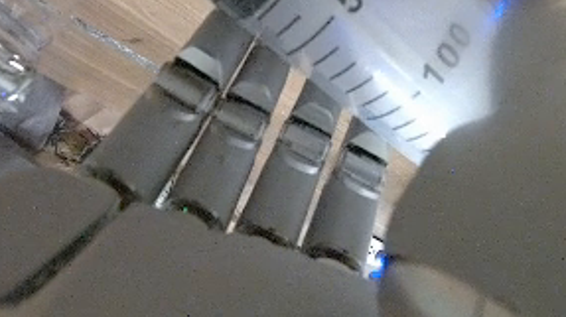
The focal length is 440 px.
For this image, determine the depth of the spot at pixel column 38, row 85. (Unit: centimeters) About 53.3cm.
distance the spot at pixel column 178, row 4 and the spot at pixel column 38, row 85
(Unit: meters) They're about 0.384m apart.
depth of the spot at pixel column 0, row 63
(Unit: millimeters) Its depth is about 141mm.
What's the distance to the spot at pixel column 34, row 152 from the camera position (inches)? I'd estimate 20.7in.
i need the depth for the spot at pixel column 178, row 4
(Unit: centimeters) I'd say 23.1cm.
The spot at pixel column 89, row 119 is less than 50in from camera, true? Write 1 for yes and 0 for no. 1
